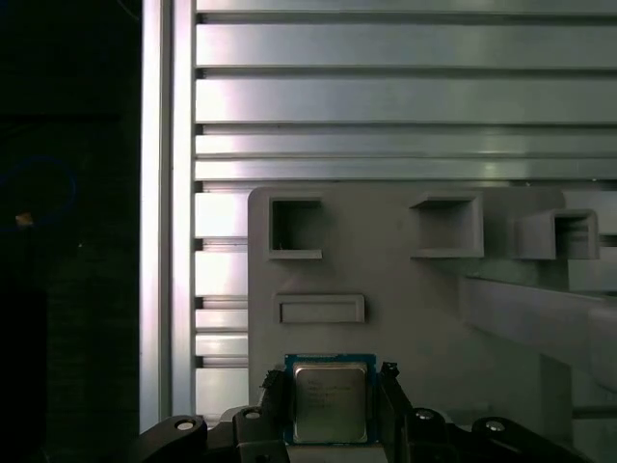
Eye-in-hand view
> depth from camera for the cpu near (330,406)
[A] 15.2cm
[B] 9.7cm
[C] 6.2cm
[A]
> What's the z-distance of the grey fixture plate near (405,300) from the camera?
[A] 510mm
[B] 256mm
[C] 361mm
[B]
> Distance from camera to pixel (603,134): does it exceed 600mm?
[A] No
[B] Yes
[A]
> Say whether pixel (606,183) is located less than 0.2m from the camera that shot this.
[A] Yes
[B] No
[B]
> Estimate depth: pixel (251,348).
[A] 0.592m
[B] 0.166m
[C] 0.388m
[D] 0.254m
[D]
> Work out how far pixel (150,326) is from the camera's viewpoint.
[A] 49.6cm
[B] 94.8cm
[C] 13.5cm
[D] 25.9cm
[D]
